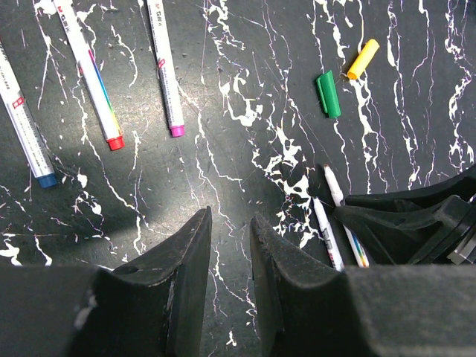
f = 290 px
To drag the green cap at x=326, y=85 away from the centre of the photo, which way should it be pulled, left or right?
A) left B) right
B

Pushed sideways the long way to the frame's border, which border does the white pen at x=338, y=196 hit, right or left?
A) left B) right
A

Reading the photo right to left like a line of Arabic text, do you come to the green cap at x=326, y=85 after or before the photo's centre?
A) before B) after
A

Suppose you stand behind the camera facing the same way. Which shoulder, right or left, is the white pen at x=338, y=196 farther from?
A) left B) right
A

